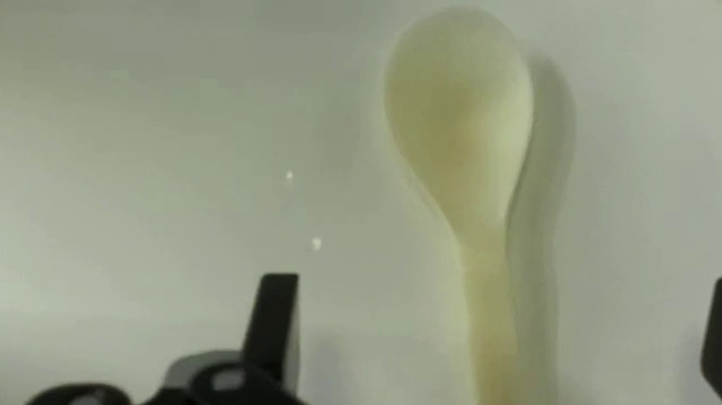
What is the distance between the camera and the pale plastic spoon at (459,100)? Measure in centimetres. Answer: Approx. 20.2 centimeters
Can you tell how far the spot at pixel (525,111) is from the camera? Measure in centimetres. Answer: Approx. 20.1 centimeters
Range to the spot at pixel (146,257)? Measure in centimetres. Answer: Approx. 20.0 centimeters
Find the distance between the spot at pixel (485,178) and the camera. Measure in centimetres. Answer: Approx. 19.8 centimeters
